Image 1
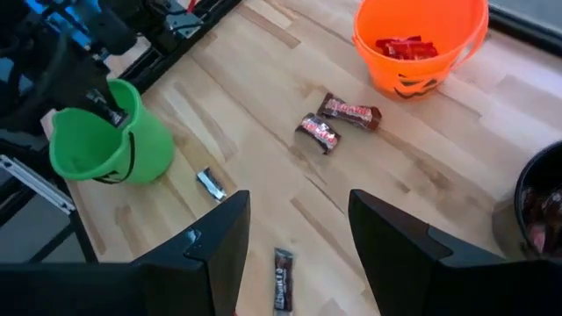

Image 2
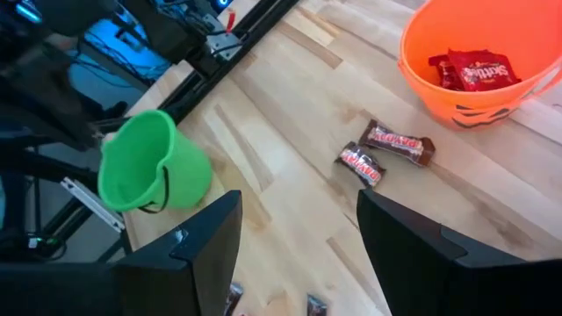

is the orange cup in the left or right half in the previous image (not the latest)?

right

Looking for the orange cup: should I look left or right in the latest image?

right

